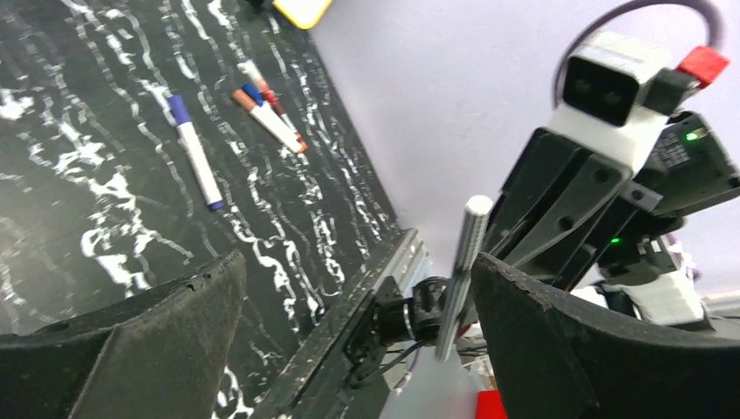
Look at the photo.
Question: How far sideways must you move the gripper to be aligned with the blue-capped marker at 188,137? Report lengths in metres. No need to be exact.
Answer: left 0.18

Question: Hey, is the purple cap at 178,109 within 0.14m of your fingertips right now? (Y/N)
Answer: N

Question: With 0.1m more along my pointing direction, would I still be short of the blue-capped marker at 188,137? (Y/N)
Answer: Y

